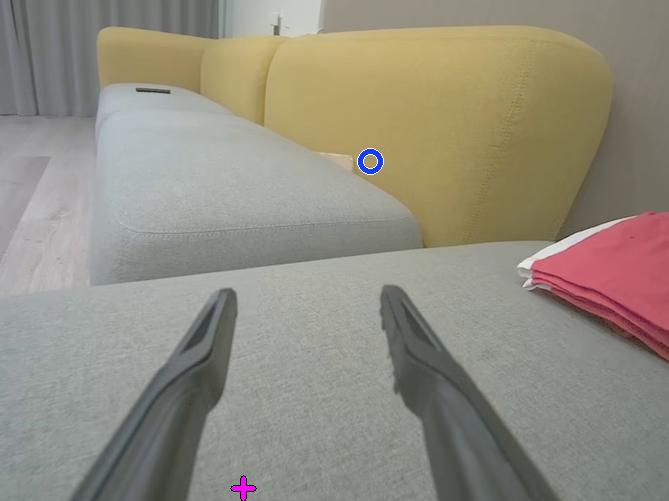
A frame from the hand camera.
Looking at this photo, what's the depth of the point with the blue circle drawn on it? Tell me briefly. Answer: Looks like 36.6 inches.
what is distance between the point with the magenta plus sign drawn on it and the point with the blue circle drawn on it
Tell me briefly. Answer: About 33.5 inches.
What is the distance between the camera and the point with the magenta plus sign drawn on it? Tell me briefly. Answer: 6.0 inches from the camera.
